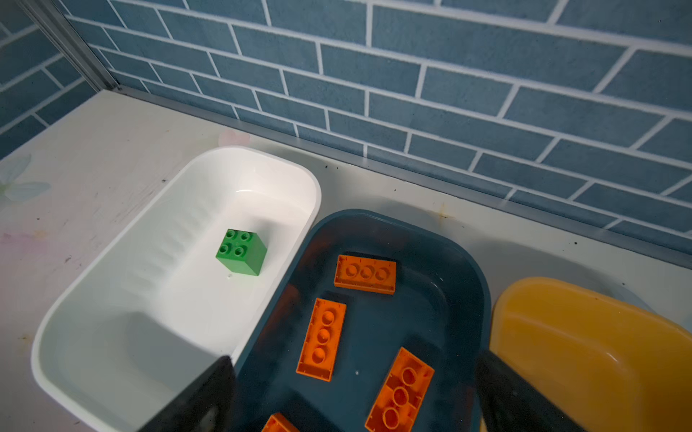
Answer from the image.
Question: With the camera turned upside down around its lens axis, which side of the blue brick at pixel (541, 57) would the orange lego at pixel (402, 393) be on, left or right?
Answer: Right

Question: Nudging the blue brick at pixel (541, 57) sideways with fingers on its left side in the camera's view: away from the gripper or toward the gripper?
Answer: Away from the gripper

